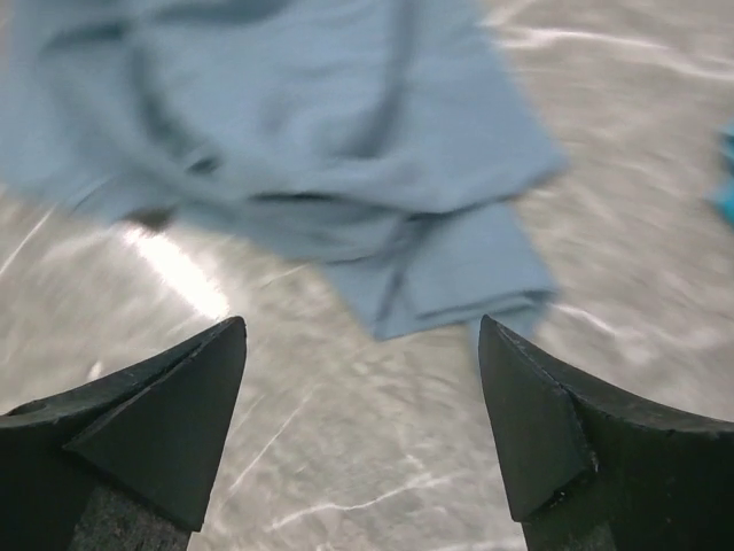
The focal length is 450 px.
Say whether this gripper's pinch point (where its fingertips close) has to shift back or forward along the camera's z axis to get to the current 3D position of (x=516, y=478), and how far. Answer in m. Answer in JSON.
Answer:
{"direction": "back", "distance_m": 0.042}

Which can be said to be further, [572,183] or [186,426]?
[572,183]

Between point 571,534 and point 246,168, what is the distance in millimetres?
195

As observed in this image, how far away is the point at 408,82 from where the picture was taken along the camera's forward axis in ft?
0.965

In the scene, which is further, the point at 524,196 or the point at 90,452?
the point at 524,196

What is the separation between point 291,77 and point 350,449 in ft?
0.750

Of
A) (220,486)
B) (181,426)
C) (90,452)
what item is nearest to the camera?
(90,452)

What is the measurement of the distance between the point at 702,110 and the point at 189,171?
0.325 meters

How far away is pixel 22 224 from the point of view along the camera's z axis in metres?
0.292

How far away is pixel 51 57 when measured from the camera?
0.253 m

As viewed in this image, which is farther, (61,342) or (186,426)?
(61,342)

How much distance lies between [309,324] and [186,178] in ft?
0.370

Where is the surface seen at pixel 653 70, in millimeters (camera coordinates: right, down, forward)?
(183, -134, 294)

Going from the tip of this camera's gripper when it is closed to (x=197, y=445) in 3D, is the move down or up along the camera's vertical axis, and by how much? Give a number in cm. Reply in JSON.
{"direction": "down", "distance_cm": 2.4}

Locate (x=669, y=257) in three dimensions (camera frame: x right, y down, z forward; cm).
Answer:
(19.0, -1.0, 29.0)

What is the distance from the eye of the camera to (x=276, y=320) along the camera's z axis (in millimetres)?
289

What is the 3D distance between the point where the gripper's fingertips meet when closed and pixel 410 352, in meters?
0.145

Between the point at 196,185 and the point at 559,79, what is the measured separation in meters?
0.237

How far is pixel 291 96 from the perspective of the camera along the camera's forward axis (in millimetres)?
252

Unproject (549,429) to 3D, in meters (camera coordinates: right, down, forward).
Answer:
(0.034, 0.030, 0.087)

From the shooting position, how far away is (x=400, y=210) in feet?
0.797

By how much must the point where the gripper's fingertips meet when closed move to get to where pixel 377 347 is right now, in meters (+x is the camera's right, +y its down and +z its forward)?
(0.006, 0.029, 0.139)

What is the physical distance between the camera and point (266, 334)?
0.289m

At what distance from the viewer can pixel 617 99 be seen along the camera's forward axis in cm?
29.4

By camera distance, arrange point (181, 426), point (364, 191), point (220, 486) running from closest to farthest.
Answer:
point (181, 426)
point (364, 191)
point (220, 486)

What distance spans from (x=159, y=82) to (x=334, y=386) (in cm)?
20.5

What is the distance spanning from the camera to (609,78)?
0.965 feet
